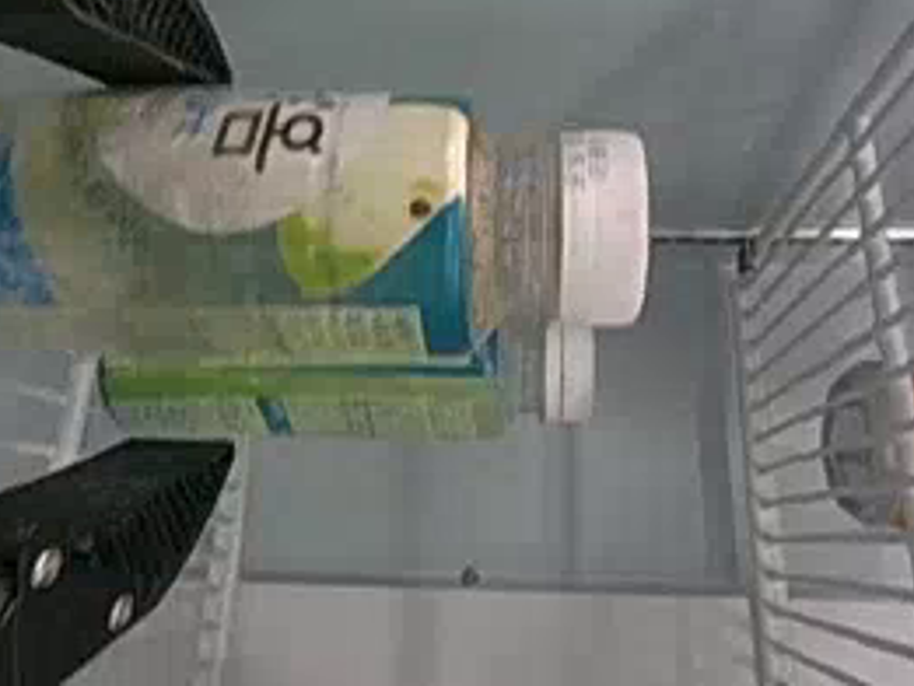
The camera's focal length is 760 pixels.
Width-wise, the white cap located at (607,180) comes in at 0.016 m.
At its longest, the white cap located at (607,180) measures roughly 0.038 m.
